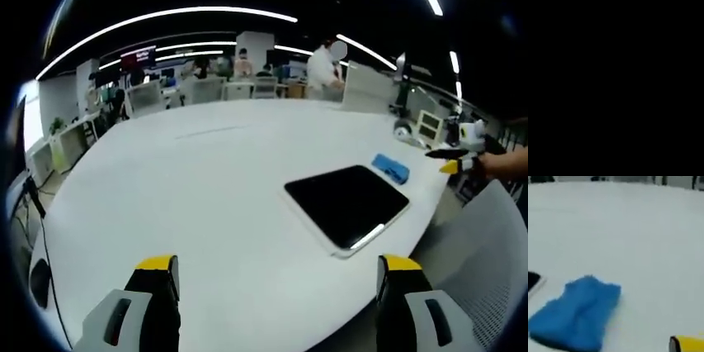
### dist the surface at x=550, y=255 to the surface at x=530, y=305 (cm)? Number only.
13.8

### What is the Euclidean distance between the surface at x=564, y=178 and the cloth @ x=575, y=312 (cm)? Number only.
226.9

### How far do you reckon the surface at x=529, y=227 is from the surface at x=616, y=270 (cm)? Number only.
30.4

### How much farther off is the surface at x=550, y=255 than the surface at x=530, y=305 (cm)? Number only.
11.4

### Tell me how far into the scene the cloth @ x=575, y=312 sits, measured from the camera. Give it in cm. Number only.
21.0

